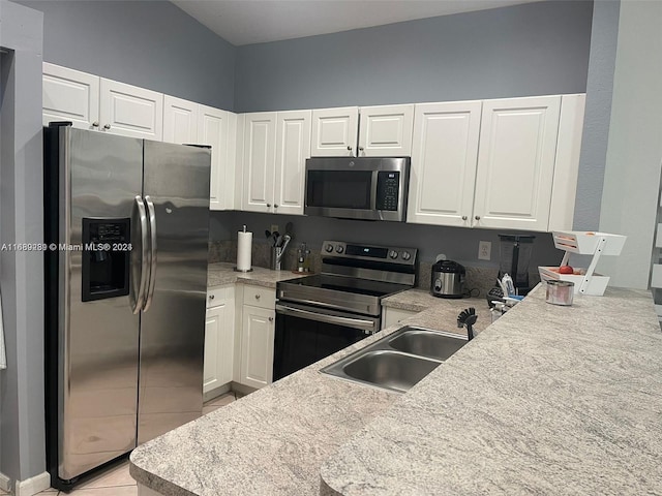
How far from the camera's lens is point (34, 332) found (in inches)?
87.8

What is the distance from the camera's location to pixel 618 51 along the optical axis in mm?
2361

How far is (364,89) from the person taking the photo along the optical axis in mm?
3572

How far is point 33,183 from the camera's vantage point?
2154 millimetres

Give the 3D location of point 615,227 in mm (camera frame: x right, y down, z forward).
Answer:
(1467, -104, 2438)

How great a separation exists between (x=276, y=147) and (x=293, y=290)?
111 centimetres

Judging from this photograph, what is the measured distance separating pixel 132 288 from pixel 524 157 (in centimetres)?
228

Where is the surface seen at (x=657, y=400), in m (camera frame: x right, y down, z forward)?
(0.55, 0.26, 0.79)

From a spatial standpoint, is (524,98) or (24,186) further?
(524,98)

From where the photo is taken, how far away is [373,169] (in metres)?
3.08

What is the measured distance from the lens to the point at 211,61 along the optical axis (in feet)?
12.8

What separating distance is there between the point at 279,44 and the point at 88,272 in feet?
8.31

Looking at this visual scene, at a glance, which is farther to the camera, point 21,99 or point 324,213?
point 324,213

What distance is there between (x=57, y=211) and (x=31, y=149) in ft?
0.96

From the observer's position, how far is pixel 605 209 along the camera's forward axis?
246 cm

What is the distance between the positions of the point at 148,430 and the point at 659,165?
10.1 feet

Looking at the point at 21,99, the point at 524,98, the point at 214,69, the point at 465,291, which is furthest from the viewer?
the point at 214,69

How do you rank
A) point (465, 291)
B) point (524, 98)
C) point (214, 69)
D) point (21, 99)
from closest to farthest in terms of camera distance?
point (21, 99)
point (524, 98)
point (465, 291)
point (214, 69)

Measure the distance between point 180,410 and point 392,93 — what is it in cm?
259

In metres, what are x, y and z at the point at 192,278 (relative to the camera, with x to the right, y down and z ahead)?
(-0.82, 0.18, 2.83)

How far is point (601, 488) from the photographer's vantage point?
0.53 m

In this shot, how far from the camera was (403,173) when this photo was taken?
300 centimetres
